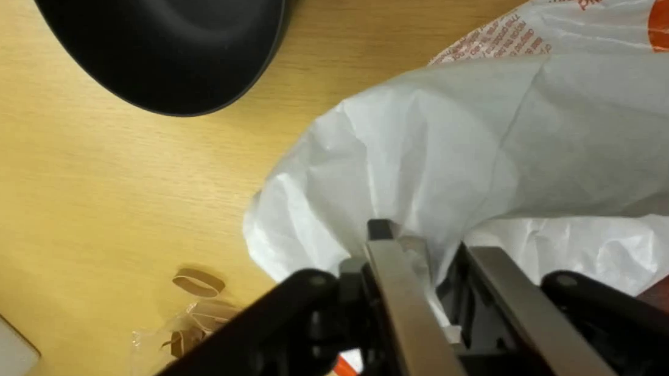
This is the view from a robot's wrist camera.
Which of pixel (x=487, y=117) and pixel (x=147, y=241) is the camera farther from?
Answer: pixel (x=147, y=241)
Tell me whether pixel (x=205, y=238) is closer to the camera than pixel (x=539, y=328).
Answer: no
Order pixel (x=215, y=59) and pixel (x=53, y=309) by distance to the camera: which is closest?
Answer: pixel (x=215, y=59)
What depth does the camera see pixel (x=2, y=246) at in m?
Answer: 0.585
